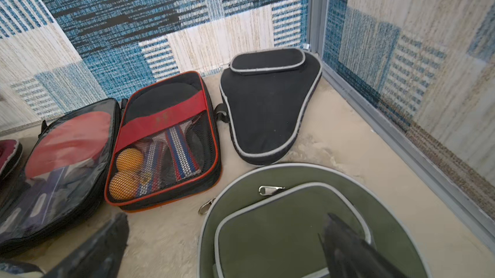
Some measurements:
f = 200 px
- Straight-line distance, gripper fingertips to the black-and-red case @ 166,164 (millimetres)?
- 213 mm
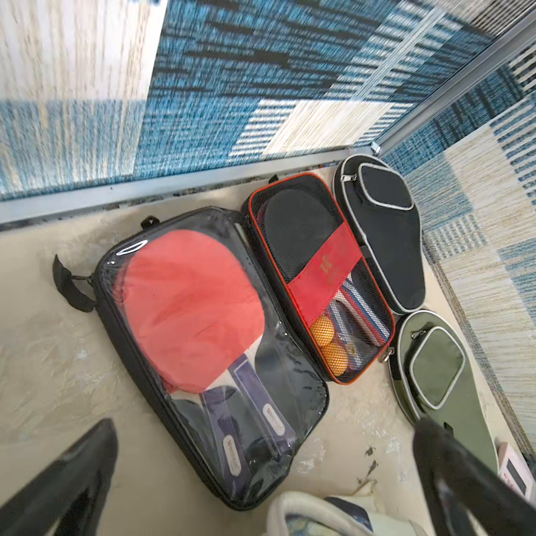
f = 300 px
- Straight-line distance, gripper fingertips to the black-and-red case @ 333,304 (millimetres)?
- 319 mm
